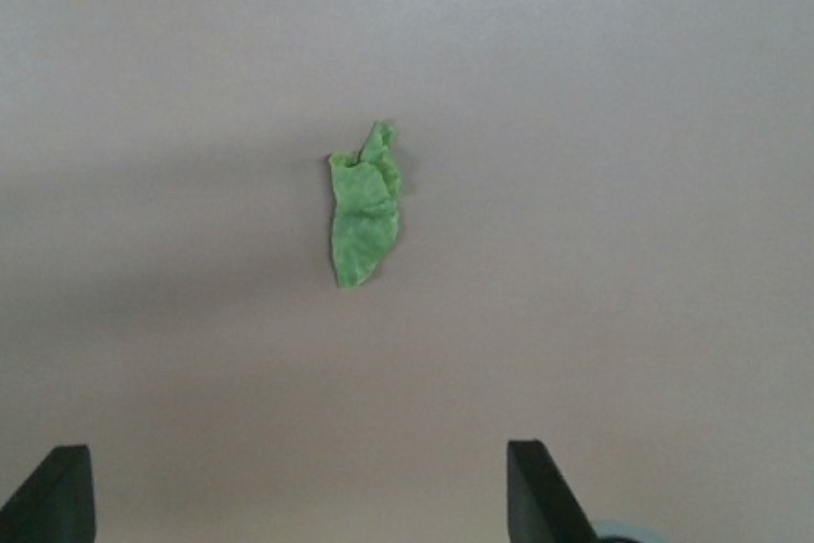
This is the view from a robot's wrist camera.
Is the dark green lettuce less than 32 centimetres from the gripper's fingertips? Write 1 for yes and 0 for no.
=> 0
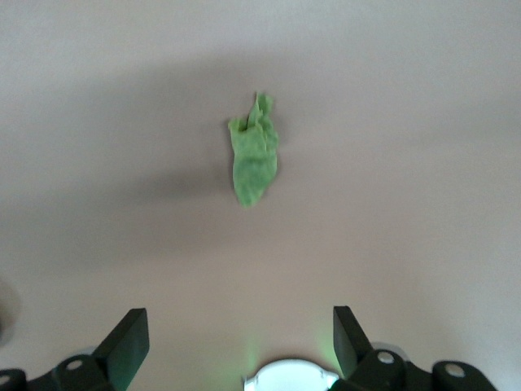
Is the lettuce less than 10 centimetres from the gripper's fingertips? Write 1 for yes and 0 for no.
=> 0
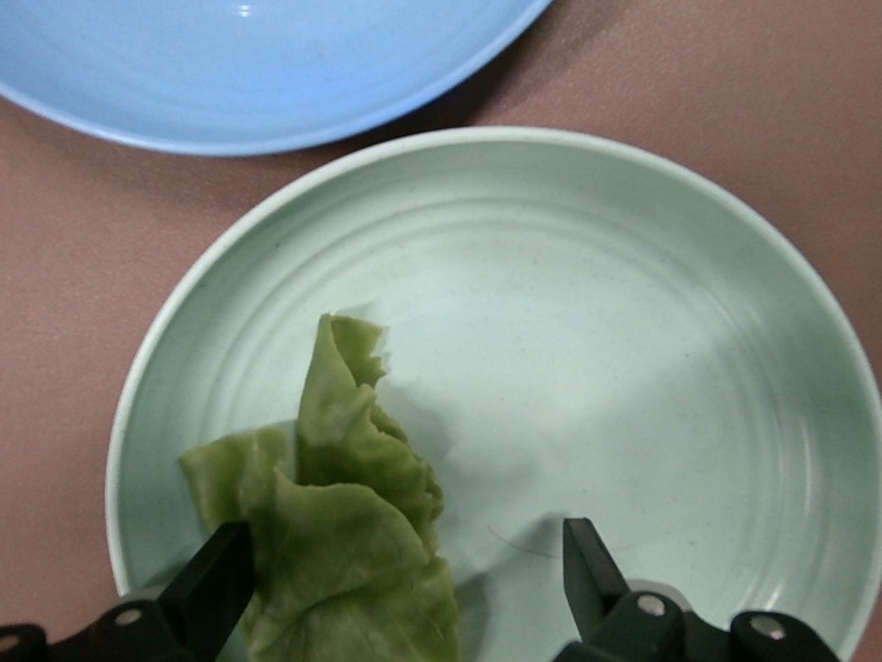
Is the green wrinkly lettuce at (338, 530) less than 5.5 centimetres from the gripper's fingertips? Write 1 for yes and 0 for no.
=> 1
